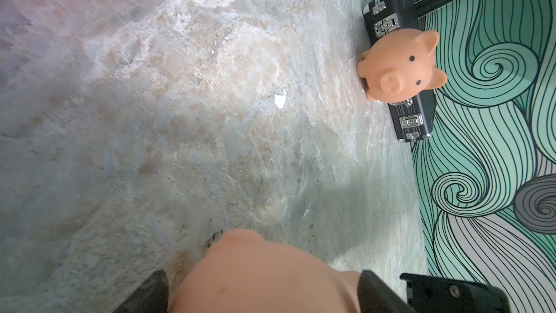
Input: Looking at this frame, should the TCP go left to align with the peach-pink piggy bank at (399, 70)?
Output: no
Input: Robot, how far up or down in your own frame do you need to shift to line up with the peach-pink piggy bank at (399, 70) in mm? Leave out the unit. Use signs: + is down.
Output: -55
